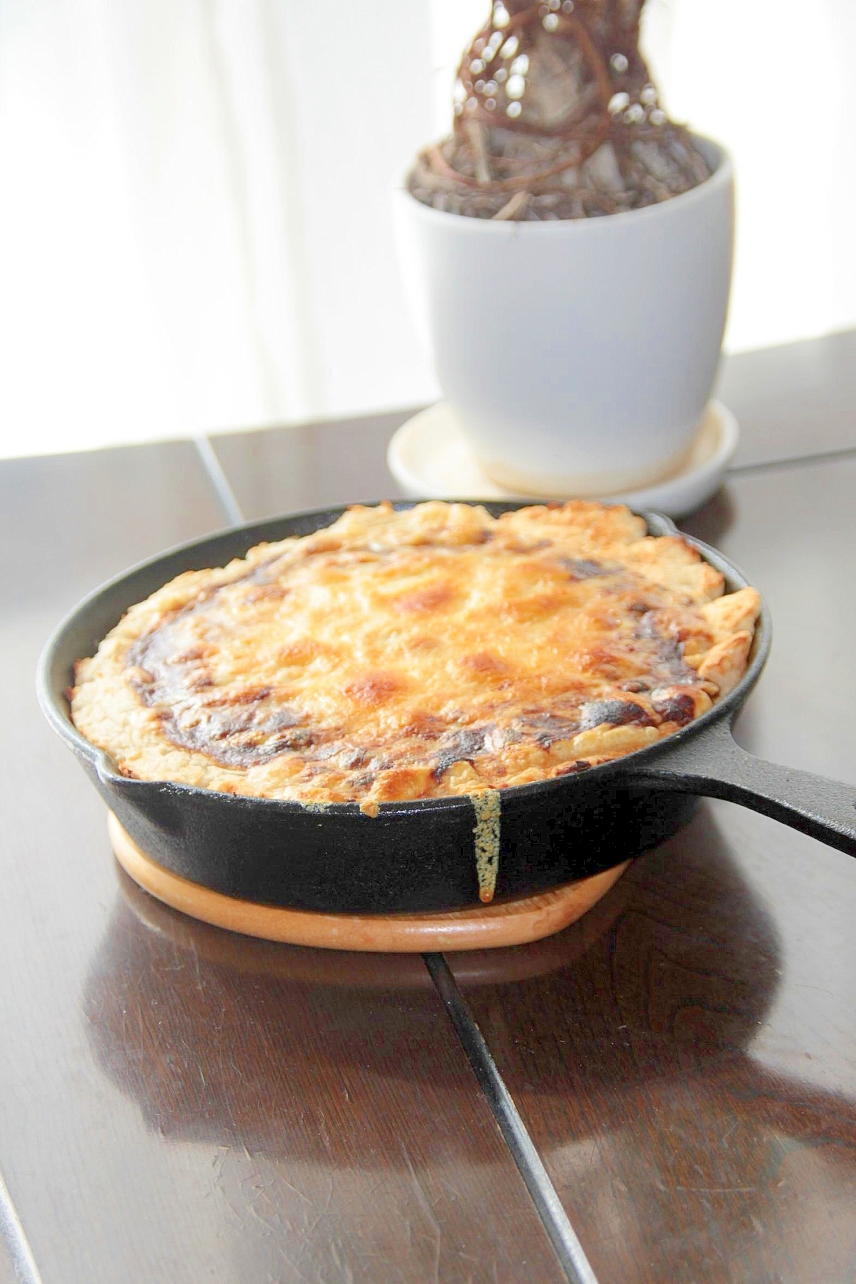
| the baked curry dish major axis length | 204 millimetres |
| the white saucer under pot at (462, 472) major axis length | 133 millimetres |
| the skillet rim major axis length | 202 millimetres |
| the skillet rim at (411, 805) to the baked curry dish at (419, 655) straight line | 87 millimetres |
| distance camera to the white saucer under pot at (462, 472) | 810 millimetres |
| line length the white saucer under pot at (462, 472) to the white ceramic plant pot at (576, 334) | 95 millimetres |
| closer to viewer the skillet rim vs the white ceramic plant pot at (576, 334) | The skillet rim |
